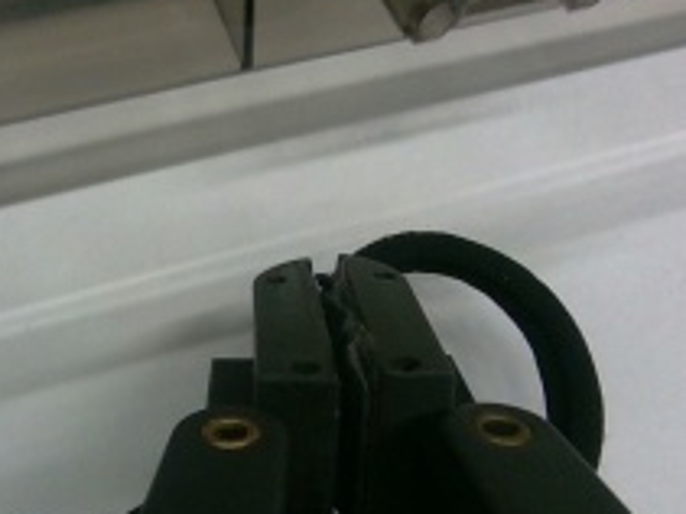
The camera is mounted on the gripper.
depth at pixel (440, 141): 152 mm
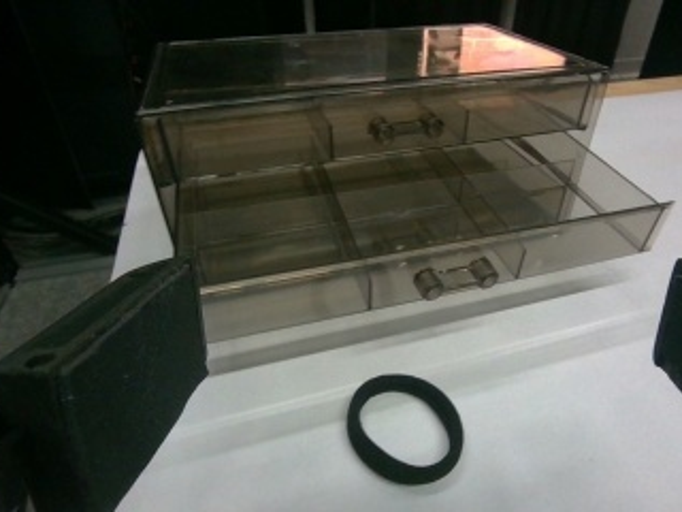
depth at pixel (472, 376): 207 mm
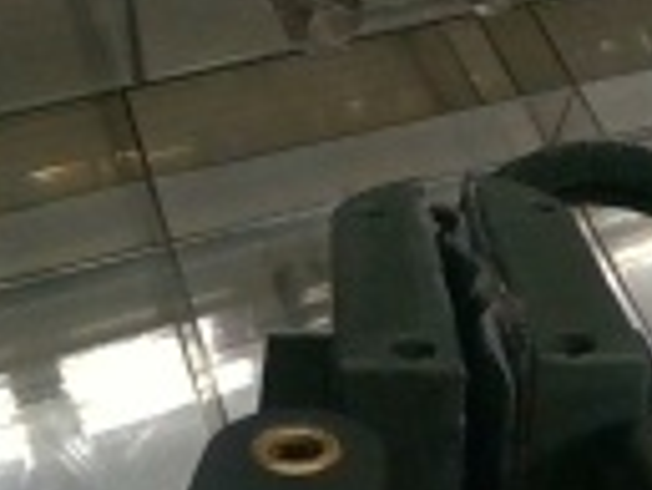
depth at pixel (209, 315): 207 mm
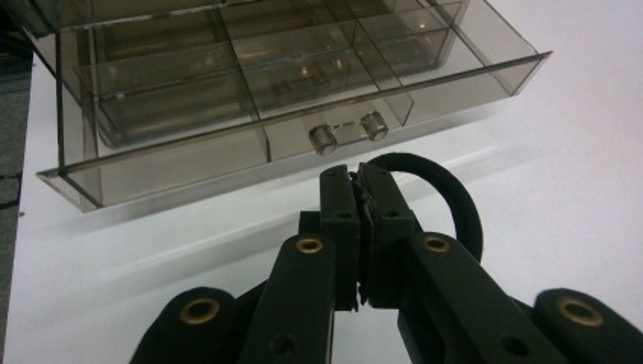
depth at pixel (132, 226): 168 mm
